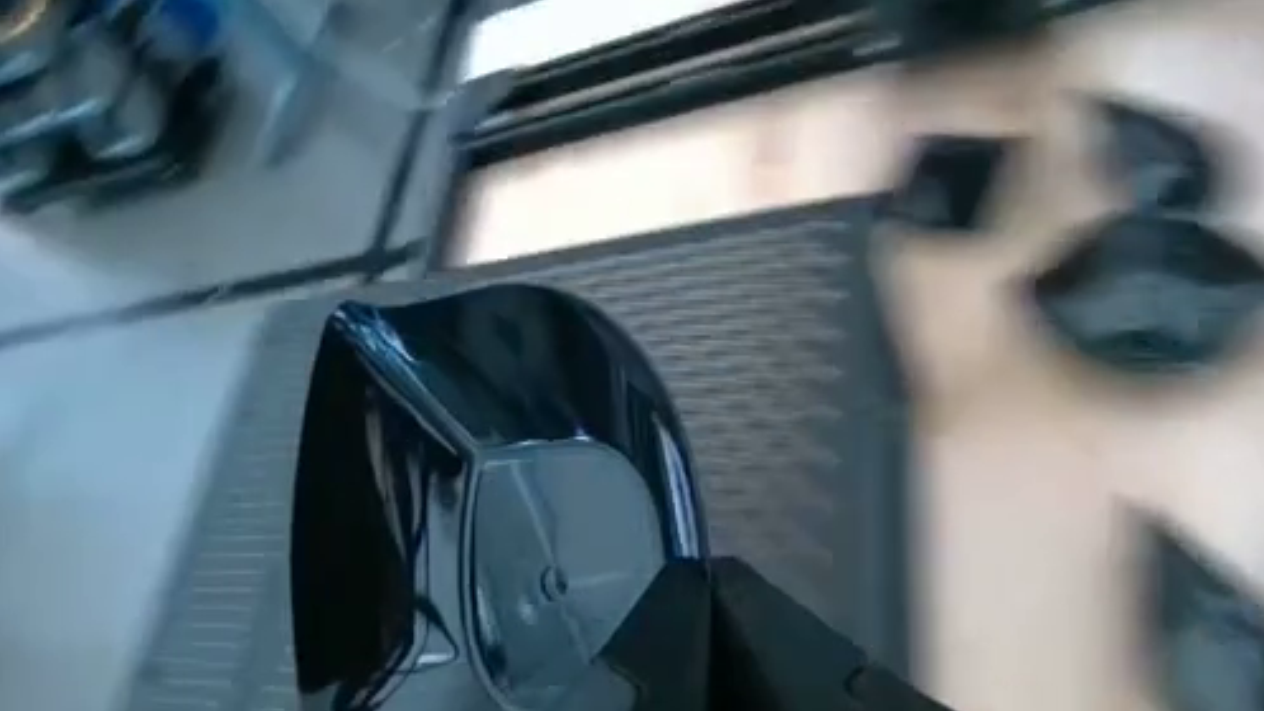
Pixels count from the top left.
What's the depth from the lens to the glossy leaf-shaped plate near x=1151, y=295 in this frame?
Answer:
The depth is 362 mm.
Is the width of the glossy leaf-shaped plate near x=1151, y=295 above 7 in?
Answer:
no
